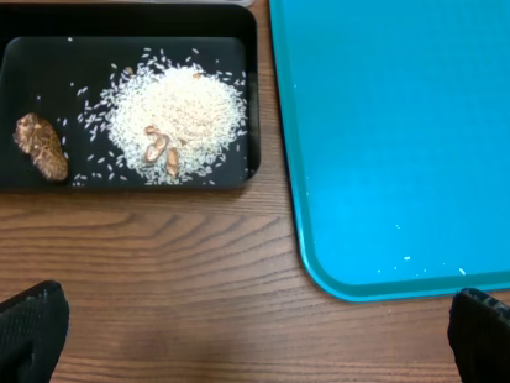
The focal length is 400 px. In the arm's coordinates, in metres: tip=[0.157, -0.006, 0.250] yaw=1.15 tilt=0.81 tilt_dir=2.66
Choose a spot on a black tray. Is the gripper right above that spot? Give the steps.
Black tray: pixel (41, 47)
Where the gripper would land: (239, 306)
Gap right in the picture ~ -0.211 m
Gap up in the picture ~ 0.249 m
Picture right, in the arm's axes = (cos(yaw), sin(yaw)) = (cos(1.15), sin(1.15)) = (0.408, 0.913)
Picture up, in the arm's axes = (-sin(yaw), cos(yaw)) = (-0.913, 0.408)
Move = gap right * picture right + gap up * picture up = -0.211 * (0.408, 0.913) + 0.249 * (-0.913, 0.408) = (-0.313, -0.091) m
Goal = tip + move = (0.157, -0.006) + (-0.313, -0.091) = (-0.156, -0.097) m
Length of the move = sqrt((-0.313)**2 + (-0.091)**2) = 0.326 m
Lined up (within 0.02 m)? 0.326 >= 0.02, so no
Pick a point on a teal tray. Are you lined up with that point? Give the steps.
Teal tray: pixel (455, 197)
Where the gripper would land: (239, 306)
Gap right in the picture ~ 0.203 m
Gap up in the picture ~ 0.100 m
Picture right, in the arm's axes = (cos(yaw), sin(yaw)) = (cos(1.15), sin(1.15)) = (0.408, 0.913)
Picture up, in the arm's axes = (-sin(yaw), cos(yaw)) = (-0.913, 0.408)
Move = gap right * picture right + gap up * picture up = 0.203 * (0.408, 0.913) + 0.100 * (-0.913, 0.408) = (-0.008, 0.226) m
Goal = tip + move = (0.157, -0.006) + (-0.008, 0.226) = (0.149, 0.220) m
Length of the move = sqrt((-0.008)**2 + 0.226**2) = 0.226 m
Lined up (within 0.02 m)? 0.226 >= 0.02, so no
